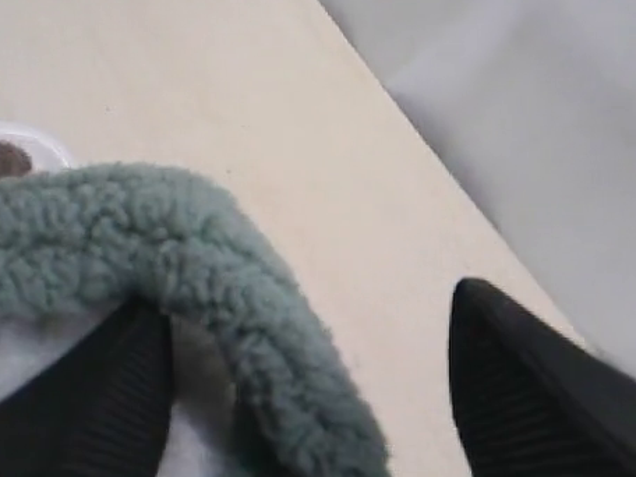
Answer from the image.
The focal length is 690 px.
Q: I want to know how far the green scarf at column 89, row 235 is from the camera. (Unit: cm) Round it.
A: 11
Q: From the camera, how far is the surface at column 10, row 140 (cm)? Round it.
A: 29
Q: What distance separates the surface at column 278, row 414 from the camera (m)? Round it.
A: 0.11
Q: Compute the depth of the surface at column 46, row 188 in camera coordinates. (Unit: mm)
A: 109
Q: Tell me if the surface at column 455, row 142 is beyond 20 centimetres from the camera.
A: yes
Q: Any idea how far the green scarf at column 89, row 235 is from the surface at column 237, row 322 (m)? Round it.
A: 0.03
